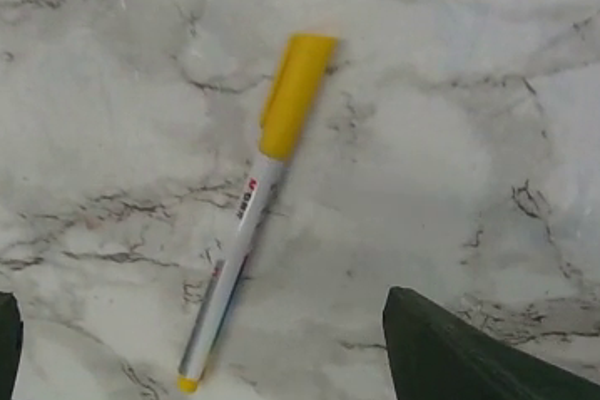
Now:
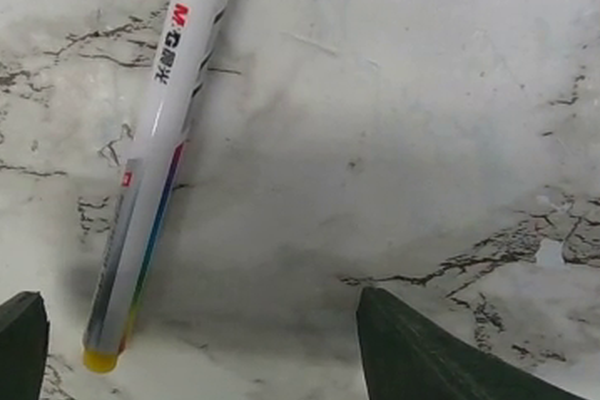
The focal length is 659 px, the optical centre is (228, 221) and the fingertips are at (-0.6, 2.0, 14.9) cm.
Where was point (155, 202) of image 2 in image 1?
[230, 287]
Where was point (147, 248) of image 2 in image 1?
[223, 314]
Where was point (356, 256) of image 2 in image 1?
[351, 329]
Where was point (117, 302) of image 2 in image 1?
[201, 346]
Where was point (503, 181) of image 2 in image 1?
[439, 289]
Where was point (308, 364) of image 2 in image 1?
out of view
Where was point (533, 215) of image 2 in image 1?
[459, 311]
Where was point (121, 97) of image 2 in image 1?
[215, 224]
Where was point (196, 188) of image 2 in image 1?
[255, 280]
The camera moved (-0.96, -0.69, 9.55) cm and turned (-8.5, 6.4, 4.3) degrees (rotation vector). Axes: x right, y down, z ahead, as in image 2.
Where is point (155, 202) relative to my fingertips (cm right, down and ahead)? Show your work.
Match in image 1: (230, 287)
Lens distortion: small, but there's too little parallax to triangulate reliably
Depth ≈ 14.4 cm
Right of the camera = (x - centre x) * depth / focal length = (155 - 228) * 14.4 / 659 = -1.6 cm
Down from the camera = (y - centre y) * depth / focal length = (202 - 221) * 14.4 / 659 = -0.4 cm
Offset = (right, down, depth) - fingertips = (-1.6, -0.4, 14.4) - (-0.6, 2.0, 14.9) = (-1.0, -2.4, -0.5) cm
Between the fingers? no
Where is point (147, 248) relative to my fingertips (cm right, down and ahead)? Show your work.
Match in image 1: (223, 314)
Lens distortion: small
With the camera's turn undone = (223, 314) rotated by (8.5, -6.4, -4.3) degrees = (153, 219)
Shift in y = 219 - 248 = -29 px
Pixels from centre = 219 - 221 = -2 px
Depth = (focal length * move down - pixels from centre * move ahead) / shift = (659 * (-0.69) - (-2) * 9.55) / (-29) = (-454.71 - (-19.1)) / (-29) = -435.61 / (-29) = 15.0 cm
Right of the camera = (x - centre x) * depth / focal length = (147 - 228) * 15.0 / 659 = -1.8 cm
Down from the camera = (y - centre y) * depth / focal length = (248 - 221) * 15.0 / 659 = 0.6 cm
Offset = (right, down, depth) - fingertips = (-1.8, 0.6, 15.0) - (-0.6, 2.0, 14.9) = (-1.2, -1.4, 0.1) cm
Between the fingers? maybe
